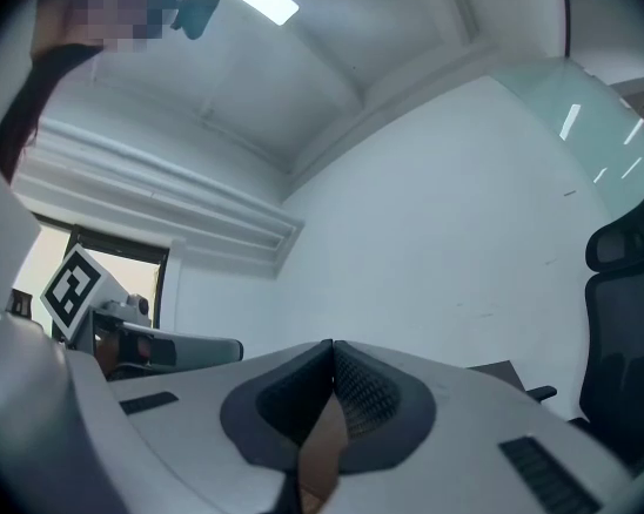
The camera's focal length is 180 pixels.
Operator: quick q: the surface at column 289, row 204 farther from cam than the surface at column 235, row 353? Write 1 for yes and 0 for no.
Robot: 1
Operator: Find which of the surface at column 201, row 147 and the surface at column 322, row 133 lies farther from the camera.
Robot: Of the surface at column 201, row 147 and the surface at column 322, row 133, the one sitting further away is the surface at column 322, row 133.
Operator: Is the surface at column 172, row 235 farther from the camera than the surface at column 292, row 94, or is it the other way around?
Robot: Comparing the surface at column 172, row 235 with the surface at column 292, row 94, the object at greater depth is the surface at column 292, row 94.
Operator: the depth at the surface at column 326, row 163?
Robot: Looking through the camera, the surface at column 326, row 163 is about 212 centimeters away.
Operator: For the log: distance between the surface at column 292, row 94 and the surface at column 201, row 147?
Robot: The surface at column 292, row 94 and the surface at column 201, row 147 sit about 128 centimeters from each other.
